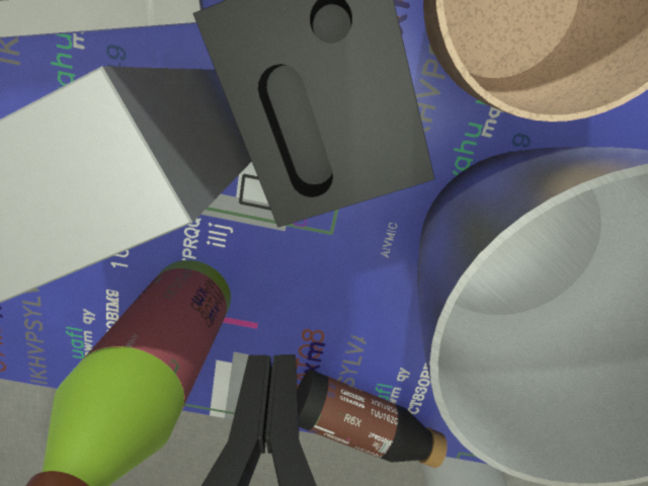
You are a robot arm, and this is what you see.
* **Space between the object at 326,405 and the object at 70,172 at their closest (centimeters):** 17.9 centimetres
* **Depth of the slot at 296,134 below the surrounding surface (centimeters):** 3.3 centimetres
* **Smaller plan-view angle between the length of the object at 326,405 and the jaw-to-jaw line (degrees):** 26°
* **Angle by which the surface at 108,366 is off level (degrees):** 88°
